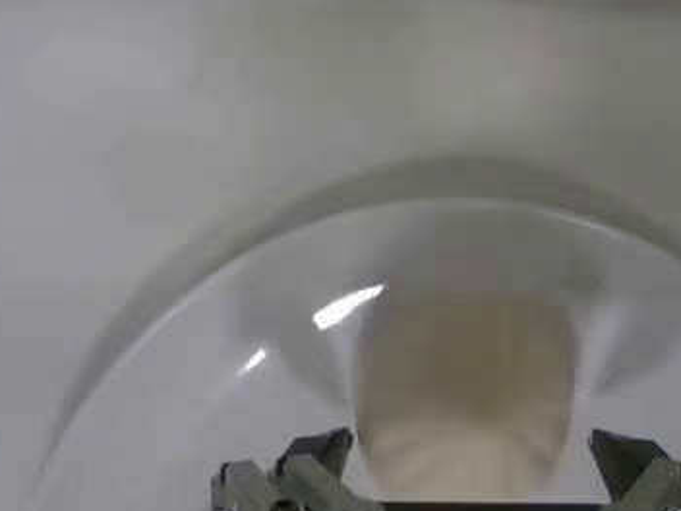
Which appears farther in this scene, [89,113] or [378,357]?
[89,113]

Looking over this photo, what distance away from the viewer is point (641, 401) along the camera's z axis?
230 millimetres

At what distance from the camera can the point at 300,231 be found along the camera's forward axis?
233mm

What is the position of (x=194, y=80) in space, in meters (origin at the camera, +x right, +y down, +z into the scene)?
(-0.056, -0.069, 0.269)

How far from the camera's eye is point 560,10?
0.838ft

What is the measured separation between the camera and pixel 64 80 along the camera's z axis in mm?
274

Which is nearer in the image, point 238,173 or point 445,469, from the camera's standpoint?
point 445,469

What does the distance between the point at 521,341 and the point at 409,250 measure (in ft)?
0.18

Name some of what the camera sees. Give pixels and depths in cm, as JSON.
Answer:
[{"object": "bun", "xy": [463, 395], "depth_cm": 23.9}]

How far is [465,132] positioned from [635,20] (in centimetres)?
8.6

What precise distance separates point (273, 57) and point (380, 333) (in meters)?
0.12

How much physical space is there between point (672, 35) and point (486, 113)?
86mm

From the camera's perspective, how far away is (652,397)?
229mm

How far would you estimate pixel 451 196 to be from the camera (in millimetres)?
253

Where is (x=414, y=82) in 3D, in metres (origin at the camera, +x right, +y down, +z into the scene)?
(0.031, -0.070, 0.259)

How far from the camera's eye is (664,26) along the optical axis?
25.1cm

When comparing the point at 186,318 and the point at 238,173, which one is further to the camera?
the point at 238,173

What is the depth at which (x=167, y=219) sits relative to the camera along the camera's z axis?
0.26 meters
